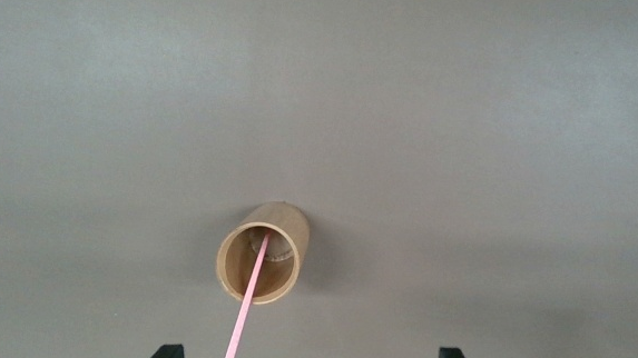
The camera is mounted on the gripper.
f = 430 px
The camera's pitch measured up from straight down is 7 deg.
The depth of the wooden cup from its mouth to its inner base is 0.117 m.
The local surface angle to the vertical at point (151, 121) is 90 deg.
